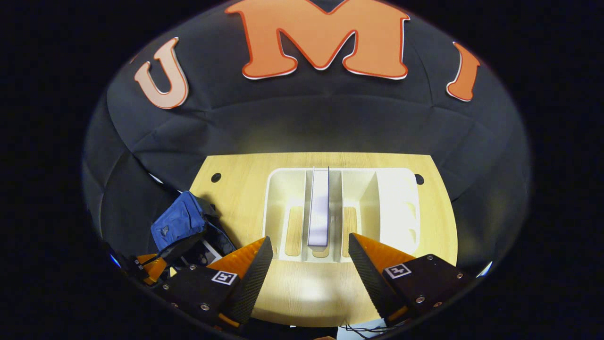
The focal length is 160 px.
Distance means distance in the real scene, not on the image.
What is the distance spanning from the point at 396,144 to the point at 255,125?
1.673 feet

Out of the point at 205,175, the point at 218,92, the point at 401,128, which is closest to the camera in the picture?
the point at 218,92

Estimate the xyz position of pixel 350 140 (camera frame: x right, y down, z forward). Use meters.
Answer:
(0.166, -0.130, 0.496)

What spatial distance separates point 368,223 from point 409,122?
0.372 meters

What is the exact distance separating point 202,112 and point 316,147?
1.385 ft

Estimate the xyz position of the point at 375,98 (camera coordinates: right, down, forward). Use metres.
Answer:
(0.190, -0.220, 0.315)

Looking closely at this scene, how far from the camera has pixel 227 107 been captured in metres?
0.363

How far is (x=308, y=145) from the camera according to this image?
53.7 cm

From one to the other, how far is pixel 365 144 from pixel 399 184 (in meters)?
0.263

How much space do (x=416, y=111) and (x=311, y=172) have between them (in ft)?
1.261

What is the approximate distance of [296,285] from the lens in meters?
0.331

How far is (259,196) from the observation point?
1.634ft

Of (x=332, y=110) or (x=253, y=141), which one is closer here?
(x=332, y=110)

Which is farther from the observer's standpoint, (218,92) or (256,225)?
(256,225)

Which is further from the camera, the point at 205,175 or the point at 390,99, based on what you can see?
the point at 205,175

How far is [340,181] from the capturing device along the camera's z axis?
333mm

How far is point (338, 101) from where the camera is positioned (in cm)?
34.5

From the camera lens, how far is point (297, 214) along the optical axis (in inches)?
18.11

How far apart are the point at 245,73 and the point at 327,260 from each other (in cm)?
58.8

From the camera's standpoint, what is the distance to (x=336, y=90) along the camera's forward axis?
312 mm

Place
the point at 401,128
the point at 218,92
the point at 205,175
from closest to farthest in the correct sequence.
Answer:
the point at 218,92
the point at 401,128
the point at 205,175

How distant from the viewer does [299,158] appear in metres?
0.571

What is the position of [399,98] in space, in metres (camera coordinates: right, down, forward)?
(0.258, -0.226, 0.296)
